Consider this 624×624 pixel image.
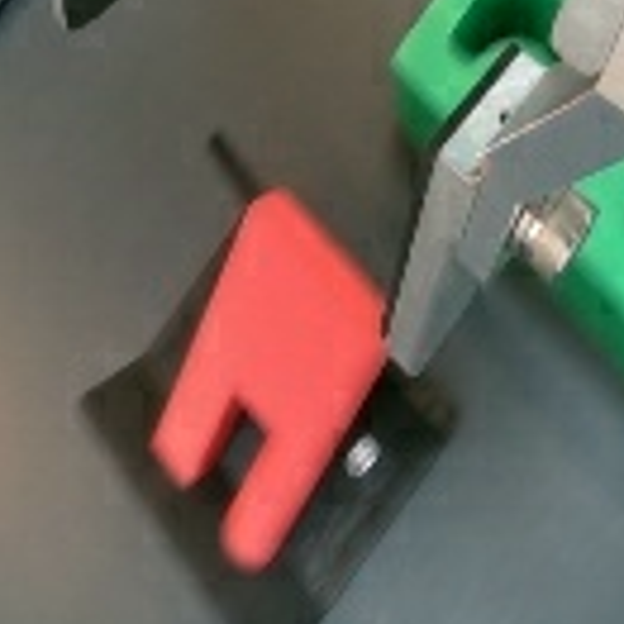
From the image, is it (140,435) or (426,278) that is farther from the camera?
(140,435)

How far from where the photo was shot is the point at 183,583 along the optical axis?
0.335 m

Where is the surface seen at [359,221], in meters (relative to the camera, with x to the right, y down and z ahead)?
(0.021, -0.032, 0.348)

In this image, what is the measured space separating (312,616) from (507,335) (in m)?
0.122

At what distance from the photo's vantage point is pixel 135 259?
360mm

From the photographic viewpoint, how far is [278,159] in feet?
1.173

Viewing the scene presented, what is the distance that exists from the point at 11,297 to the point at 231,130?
0.426 ft

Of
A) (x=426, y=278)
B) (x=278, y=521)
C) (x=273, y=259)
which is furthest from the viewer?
(x=278, y=521)

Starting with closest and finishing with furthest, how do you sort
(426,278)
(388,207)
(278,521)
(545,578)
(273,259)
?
(426,278)
(273,259)
(278,521)
(545,578)
(388,207)

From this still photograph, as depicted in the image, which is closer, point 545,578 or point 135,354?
point 545,578

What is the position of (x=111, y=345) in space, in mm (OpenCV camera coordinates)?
(-98, 12, 355)

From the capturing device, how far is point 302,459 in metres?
0.281

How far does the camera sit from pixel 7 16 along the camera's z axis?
390 mm

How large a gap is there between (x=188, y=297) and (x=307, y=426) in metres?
0.098

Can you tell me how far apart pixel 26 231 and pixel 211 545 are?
0.161 meters

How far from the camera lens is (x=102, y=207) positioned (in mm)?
366

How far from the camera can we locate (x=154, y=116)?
1.212 ft

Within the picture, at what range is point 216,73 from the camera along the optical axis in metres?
0.368

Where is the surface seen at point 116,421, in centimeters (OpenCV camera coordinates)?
(-8.5, 3.6, 31.7)

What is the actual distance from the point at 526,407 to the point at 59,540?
216mm

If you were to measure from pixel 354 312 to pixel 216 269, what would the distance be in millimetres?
106

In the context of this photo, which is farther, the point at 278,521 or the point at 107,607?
the point at 107,607

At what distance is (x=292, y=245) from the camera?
0.870 ft
